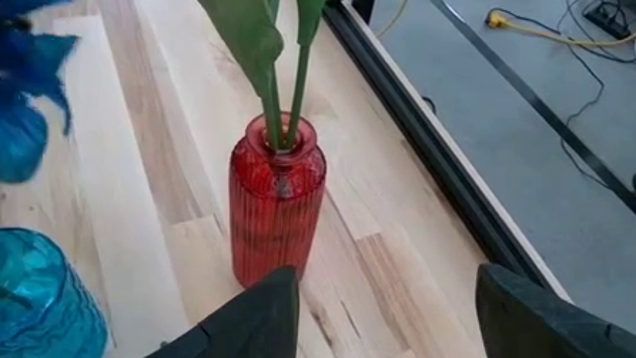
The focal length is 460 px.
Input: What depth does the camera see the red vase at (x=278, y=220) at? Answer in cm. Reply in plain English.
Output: Along the camera's viewing axis, the red vase at (x=278, y=220) is 24.9 centimeters out.
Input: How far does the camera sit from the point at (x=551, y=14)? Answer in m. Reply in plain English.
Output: The distance from the camera to the point at (x=551, y=14) is 2.579 meters.
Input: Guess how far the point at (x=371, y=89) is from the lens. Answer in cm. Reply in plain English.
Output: Relative to the camera, the point at (x=371, y=89) sits at a depth of 47.3 centimeters.
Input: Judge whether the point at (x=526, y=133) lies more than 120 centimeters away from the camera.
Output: Yep.
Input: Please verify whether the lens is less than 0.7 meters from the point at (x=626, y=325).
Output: Nope.
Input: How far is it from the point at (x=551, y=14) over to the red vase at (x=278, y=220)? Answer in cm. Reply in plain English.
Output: The red vase at (x=278, y=220) lies at a distance from the point at (x=551, y=14) of about 285.3 centimeters.
